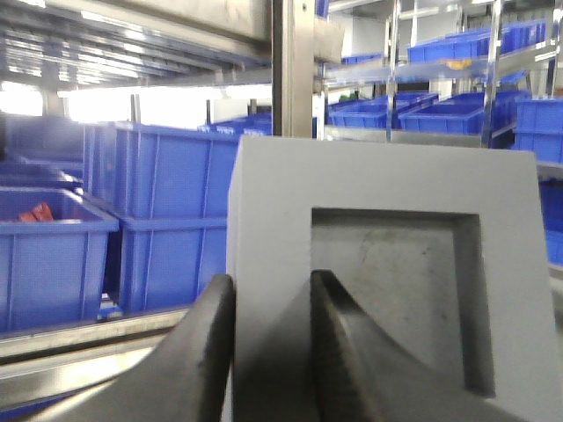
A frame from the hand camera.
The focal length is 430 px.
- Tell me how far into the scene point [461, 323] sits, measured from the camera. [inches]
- That's 5.3 inches.
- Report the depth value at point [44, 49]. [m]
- Approximately 1.080 meters.
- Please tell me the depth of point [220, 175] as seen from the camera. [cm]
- Its depth is about 81.6 centimeters.
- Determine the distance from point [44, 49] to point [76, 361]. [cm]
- Best guess: 80.5 centimeters.
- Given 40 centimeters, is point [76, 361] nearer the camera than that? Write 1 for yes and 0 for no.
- 0
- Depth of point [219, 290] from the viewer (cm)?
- Approximately 10.3 centimeters.
